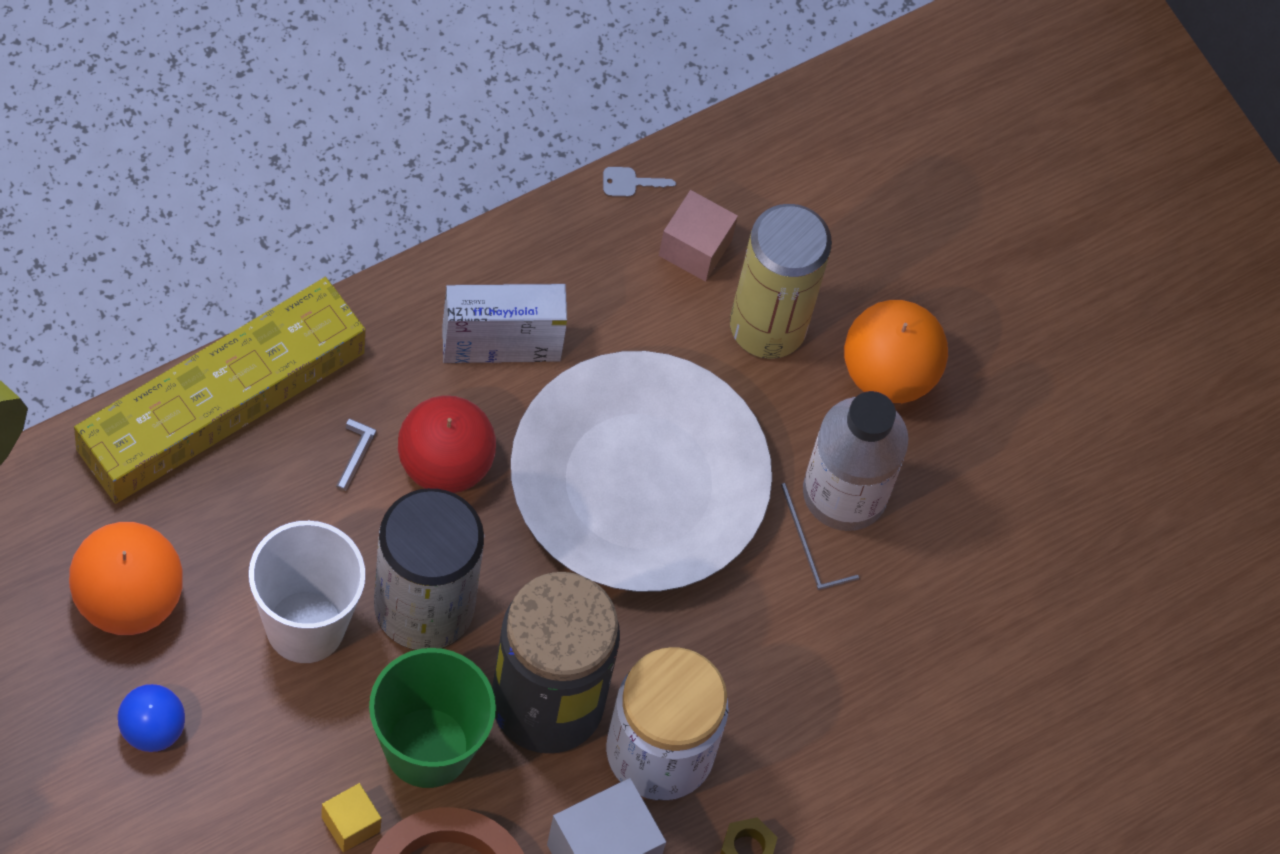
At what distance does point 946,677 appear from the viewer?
8.678 ft

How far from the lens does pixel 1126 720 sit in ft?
8.674

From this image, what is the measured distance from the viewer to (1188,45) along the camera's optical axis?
2859 millimetres

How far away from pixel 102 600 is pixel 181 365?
180 millimetres

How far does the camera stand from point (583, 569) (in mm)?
2629

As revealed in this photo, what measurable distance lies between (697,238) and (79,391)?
33.50 inches

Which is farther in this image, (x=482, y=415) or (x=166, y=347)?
(x=166, y=347)

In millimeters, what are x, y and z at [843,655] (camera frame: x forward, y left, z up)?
(2645, -134, -150)

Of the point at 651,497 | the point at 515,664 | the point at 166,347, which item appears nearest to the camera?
the point at 515,664

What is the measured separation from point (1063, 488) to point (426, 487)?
43.0 centimetres

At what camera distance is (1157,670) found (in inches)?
104.74

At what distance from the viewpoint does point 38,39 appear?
11.570ft

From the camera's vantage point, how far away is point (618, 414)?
2.697 metres

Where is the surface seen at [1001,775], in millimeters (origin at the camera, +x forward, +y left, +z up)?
(2620, -235, -227)

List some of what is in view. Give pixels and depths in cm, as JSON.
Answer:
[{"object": "hex key", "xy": [806, 548], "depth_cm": 267.0}, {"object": "box", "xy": [504, 323], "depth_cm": 265.4}]

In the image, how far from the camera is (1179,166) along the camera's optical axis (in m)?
2.818

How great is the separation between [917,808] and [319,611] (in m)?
0.408

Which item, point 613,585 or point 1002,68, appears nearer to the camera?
point 613,585
